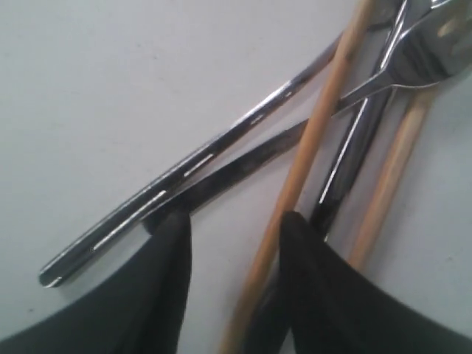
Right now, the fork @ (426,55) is 0.103 m from the gripper tips.
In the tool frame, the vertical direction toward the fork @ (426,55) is up.
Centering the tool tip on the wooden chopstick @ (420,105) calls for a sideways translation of 0.075 m right.
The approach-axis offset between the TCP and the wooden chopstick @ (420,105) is 0.043 m.
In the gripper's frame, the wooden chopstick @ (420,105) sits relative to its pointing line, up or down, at 0.042 m up.
